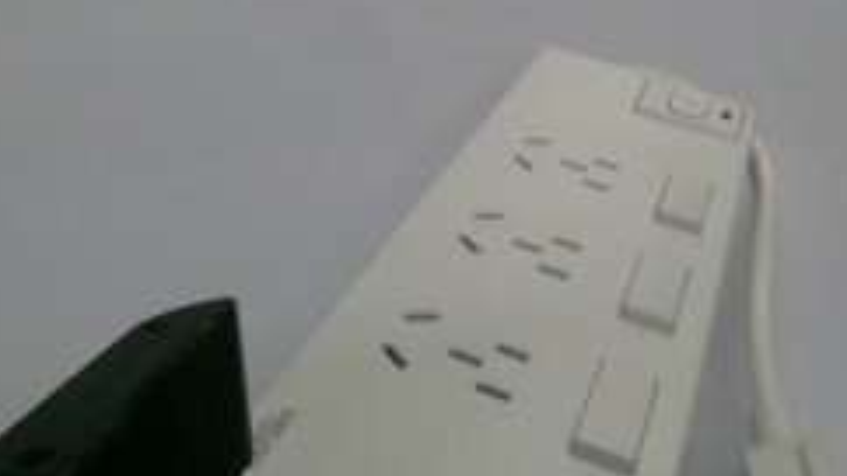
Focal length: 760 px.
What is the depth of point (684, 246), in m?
0.21
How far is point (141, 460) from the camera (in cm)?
7.5
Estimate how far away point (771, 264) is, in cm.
23.1
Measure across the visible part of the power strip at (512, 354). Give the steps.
Physical size ≈ 8.4 cm
Edge pixels: (339, 302), (691, 408)
Size in the image = √((691 − 339)² + (408 − 302)²) = 368 px
